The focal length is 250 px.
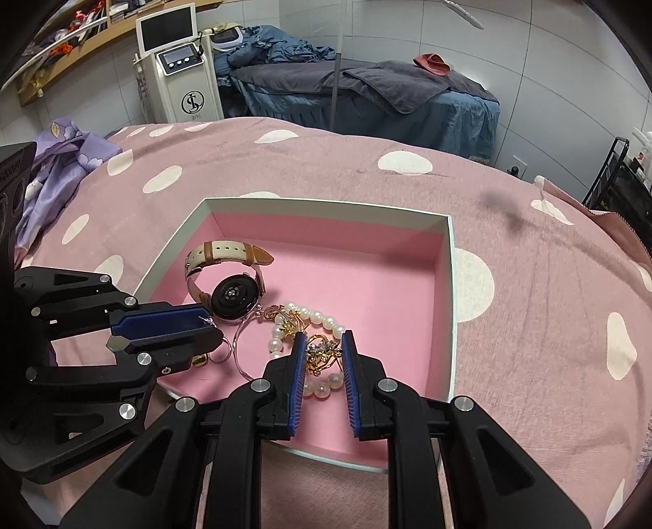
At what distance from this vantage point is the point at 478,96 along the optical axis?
58.2cm

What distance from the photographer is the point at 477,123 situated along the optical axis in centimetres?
60.5

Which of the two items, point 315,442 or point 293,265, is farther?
point 293,265

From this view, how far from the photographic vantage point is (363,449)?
0.114 meters

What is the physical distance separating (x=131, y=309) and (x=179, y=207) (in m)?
0.197

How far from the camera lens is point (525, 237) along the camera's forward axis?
0.183 metres

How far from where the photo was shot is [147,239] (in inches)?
8.91

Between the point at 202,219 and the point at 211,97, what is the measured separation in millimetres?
1357

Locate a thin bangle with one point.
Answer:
[241, 345]

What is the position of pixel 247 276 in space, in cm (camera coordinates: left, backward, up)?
(6.0, -18.7, -0.2)

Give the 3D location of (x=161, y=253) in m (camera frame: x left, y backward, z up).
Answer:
(0.123, -0.157, 0.015)

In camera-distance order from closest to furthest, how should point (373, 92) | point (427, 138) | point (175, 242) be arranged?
point (175, 242)
point (373, 92)
point (427, 138)

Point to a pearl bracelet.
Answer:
[322, 316]

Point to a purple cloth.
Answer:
[61, 163]

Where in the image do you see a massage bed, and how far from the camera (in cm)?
(363,95), 59.3 cm

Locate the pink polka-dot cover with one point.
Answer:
[529,285]

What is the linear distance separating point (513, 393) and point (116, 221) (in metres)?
0.461

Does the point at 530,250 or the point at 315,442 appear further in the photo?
the point at 530,250

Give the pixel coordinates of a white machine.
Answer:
(183, 73)

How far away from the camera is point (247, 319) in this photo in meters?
0.170

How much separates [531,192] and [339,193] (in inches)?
10.36

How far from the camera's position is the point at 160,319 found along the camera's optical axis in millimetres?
111

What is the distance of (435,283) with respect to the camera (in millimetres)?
167
